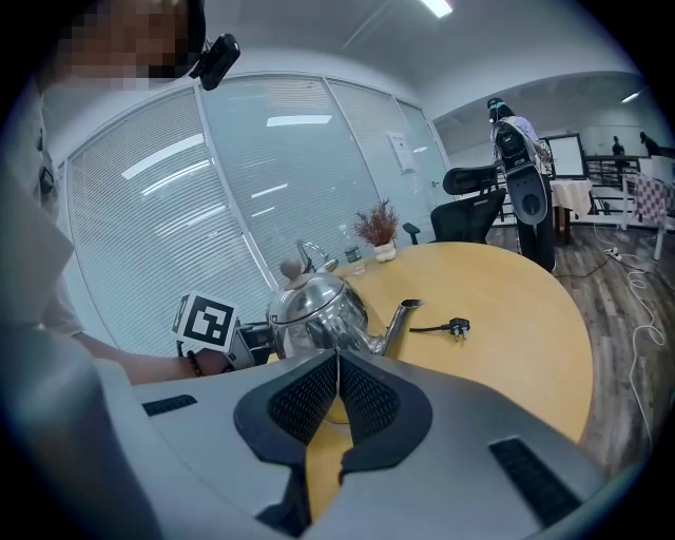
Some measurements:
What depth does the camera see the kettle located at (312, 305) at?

About 0.145 meters

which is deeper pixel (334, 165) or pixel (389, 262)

Pixel (334, 165)

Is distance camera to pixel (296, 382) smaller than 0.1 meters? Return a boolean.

True

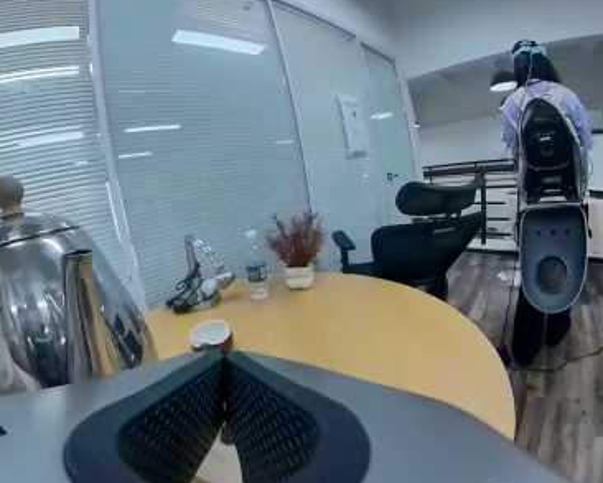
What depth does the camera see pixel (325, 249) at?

About 1.699 meters

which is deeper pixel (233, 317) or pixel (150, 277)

Pixel (150, 277)

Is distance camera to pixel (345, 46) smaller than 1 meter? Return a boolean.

False

